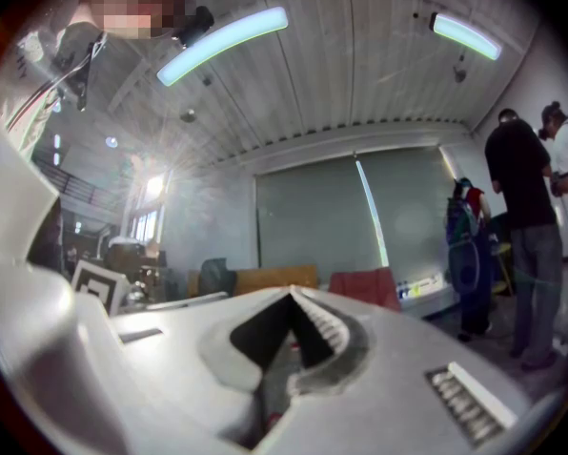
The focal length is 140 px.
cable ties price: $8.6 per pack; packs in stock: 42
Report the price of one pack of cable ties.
$8.6 per pack

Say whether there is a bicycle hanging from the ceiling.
No, there isn't.

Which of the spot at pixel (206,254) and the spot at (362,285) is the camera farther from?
the spot at pixel (206,254)

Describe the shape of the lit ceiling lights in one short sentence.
They are long, narrow strips that look curved in this view.

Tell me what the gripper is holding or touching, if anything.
Nothing that can be seen.

